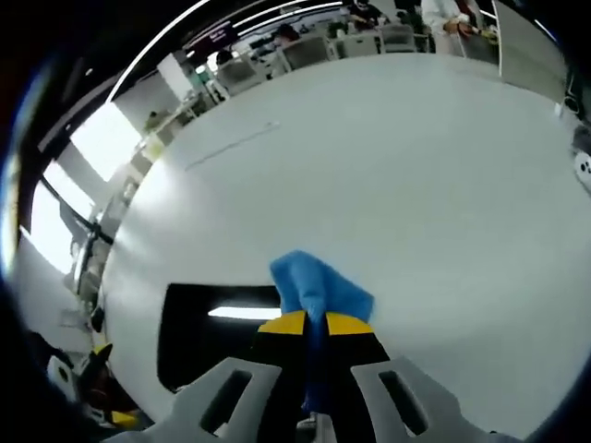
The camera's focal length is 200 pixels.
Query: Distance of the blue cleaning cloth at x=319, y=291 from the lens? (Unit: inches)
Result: About 4.4 inches.
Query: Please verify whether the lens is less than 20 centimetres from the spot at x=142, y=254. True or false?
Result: False.
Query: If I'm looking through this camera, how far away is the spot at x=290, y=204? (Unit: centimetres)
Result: About 23.0 centimetres.
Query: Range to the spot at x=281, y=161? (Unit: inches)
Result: About 11.3 inches.
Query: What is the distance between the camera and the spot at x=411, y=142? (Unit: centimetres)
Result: About 22.2 centimetres.
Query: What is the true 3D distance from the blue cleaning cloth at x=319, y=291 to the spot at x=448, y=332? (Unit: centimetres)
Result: About 11.4 centimetres.
